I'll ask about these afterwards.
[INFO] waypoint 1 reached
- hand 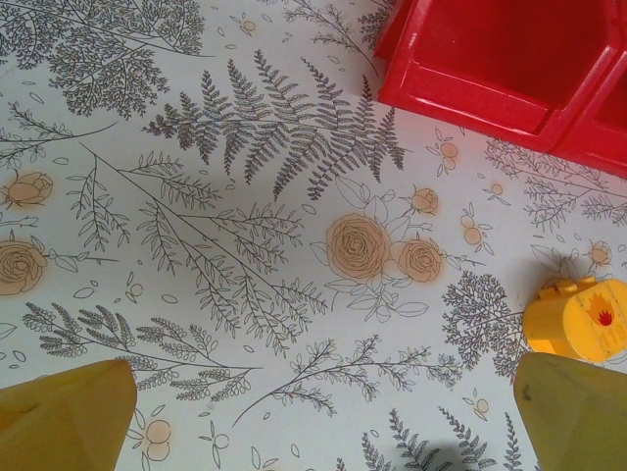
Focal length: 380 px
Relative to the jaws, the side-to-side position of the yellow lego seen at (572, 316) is 14.2 centimeters to the right.
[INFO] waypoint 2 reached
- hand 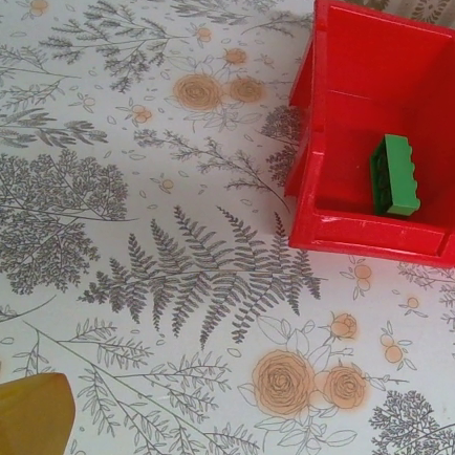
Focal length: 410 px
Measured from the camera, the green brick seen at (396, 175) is 30.1 centimeters away.
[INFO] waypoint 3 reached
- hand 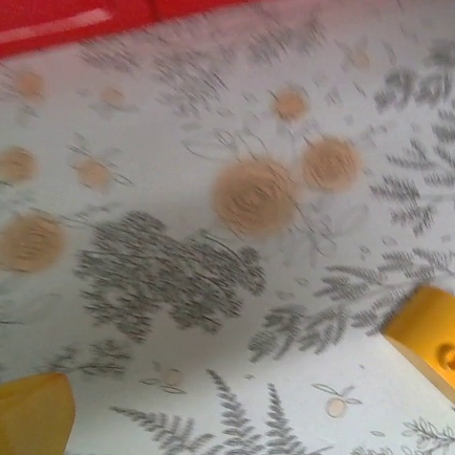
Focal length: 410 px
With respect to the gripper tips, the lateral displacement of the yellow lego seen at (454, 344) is 7.7 centimeters to the right.
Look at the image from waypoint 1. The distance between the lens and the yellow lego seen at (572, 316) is 21.4 centimeters.
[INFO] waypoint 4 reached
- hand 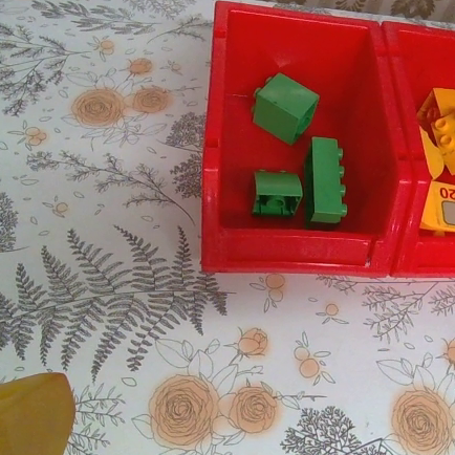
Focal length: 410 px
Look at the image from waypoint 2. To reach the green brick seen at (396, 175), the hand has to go right.
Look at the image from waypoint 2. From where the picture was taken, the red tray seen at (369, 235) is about 27.0 centimeters away.
